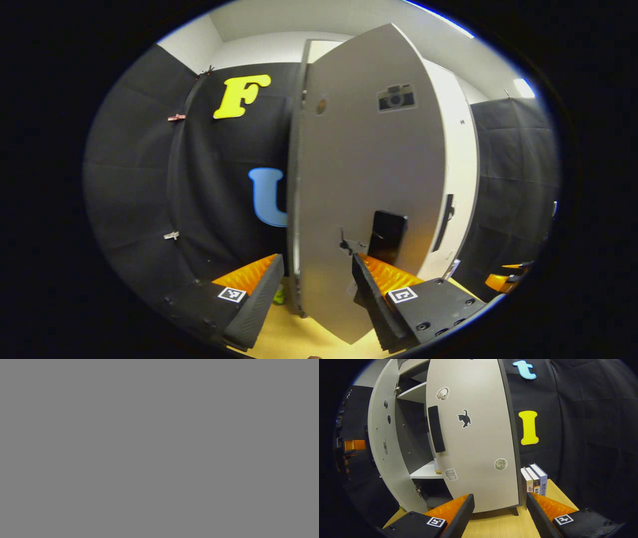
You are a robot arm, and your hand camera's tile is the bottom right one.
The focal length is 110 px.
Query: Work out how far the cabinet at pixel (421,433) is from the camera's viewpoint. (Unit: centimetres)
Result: 63.1 cm
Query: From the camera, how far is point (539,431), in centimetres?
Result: 79.9 cm
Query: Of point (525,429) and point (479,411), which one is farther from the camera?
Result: point (525,429)
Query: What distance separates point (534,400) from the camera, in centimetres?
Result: 73.7 cm
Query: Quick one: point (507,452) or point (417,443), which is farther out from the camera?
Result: point (417,443)
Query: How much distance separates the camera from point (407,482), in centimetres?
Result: 42.4 cm
